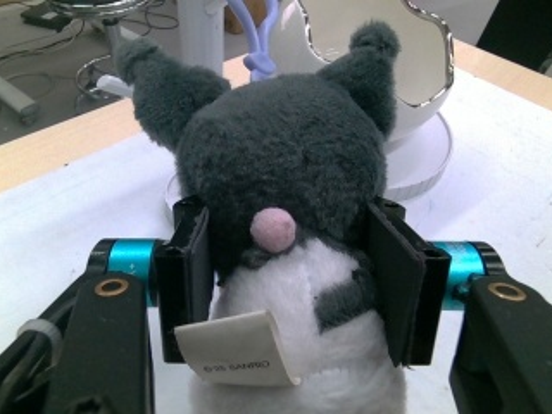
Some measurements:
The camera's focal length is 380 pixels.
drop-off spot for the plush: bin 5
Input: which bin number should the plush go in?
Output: bin 5
Input: How far are the spot at column 418, row 118 and the dark grey plush toy at column 280, row 145 from each other?
Output: 19.4 cm
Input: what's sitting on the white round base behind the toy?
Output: a white bowl-like object with a shiny silver wavy rim is on it.
Input: What is the depth value of the dark grey plush toy at column 280, row 145?
Output: 8.5 cm
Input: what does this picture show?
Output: a robot gripper is holding a dark grey and white plush toy over a white-topped table.
Input: Please compare the spot at column 418, row 118 and the spot at column 471, row 147 and say which is nearer to the camera.
Output: The spot at column 418, row 118
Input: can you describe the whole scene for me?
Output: two black gripper jaws with blue joints are squeezing a fuzzy dark grey and white plush with a pink nose-like bump and a fabric tag. behind it on the table is a white bowl-shaped object with a silver wavy rim, plus a light purple cord. further back there's a grey floor with some cables and metal furniture legs.
Input: Estimate the camera's range to the spot at column 280, row 97.
Output: 9.0 cm
